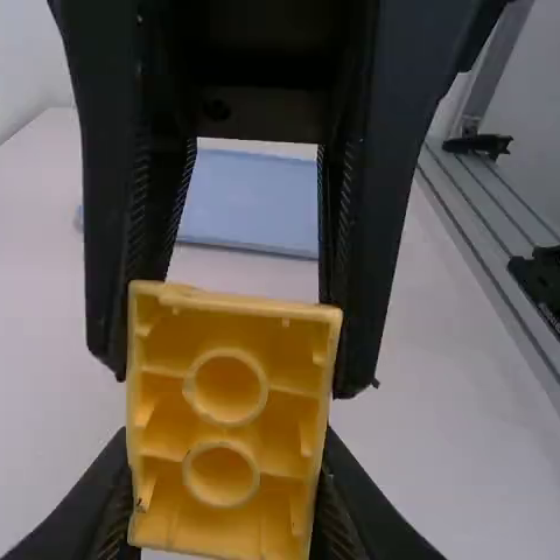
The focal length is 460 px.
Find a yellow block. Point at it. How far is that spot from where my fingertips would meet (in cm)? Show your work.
Where the fingertips would meet: pixel (222, 449), depth ~ 9.5 cm
Yellow block: pixel (229, 372), depth ~ 7.4 cm
Forward = object depth - fingertip depth = 7.4 - 9.5 = -2.1 cm
Right of the fingertips ~ 0.1 cm
Down from the fingertips ~ -2.0 cm
Distance = sqrt(forward**2 + right**2 + down**2) = sqrt((-2.1)**2 + 0.1**2 + (-2.0)**2) = 2.9 cm
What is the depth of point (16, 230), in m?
0.537
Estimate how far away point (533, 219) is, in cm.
62.6
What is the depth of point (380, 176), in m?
0.064
